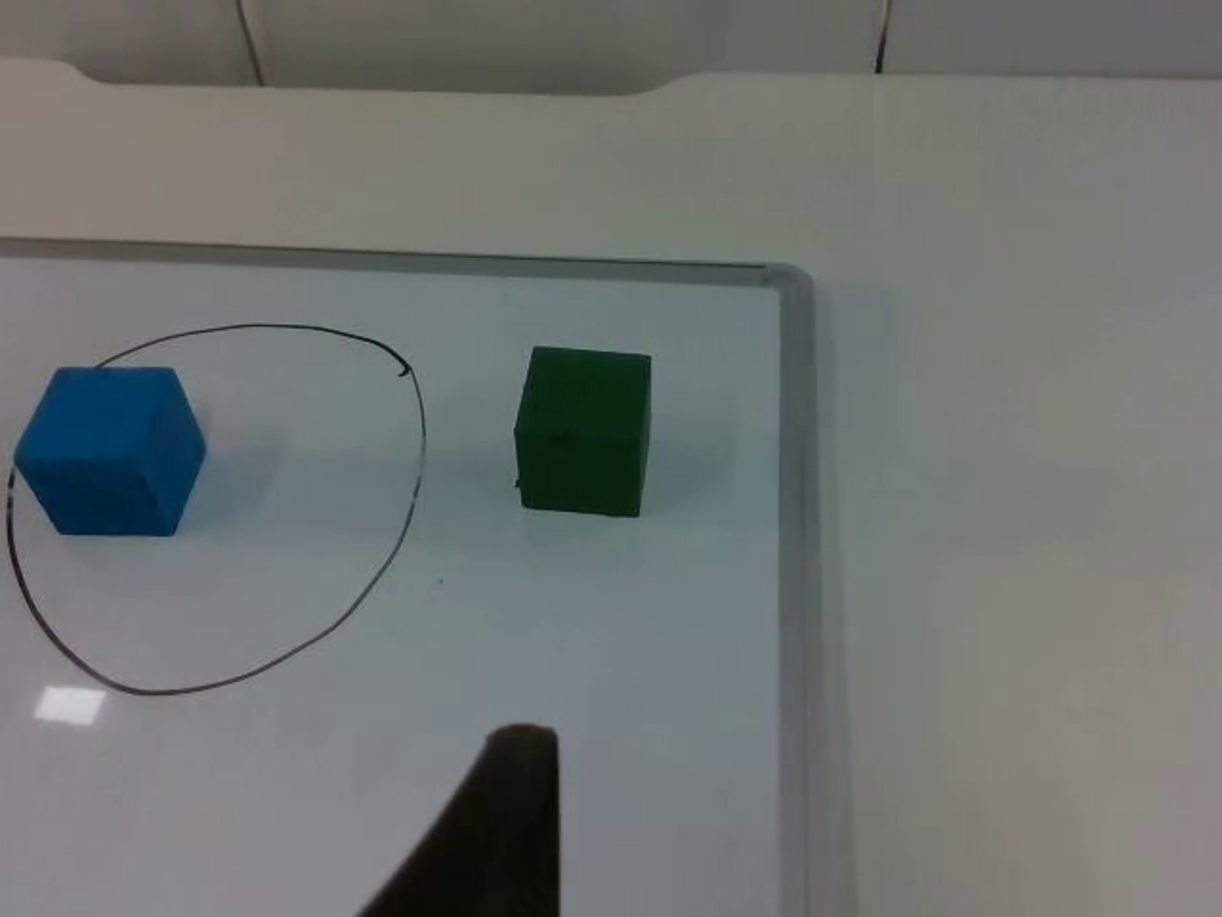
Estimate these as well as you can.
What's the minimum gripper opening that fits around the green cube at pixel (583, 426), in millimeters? 52 mm
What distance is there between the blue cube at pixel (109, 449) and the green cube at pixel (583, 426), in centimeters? 18.2 cm
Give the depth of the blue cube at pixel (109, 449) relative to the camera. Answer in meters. 0.450 m
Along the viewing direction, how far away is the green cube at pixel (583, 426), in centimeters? 44.9 cm
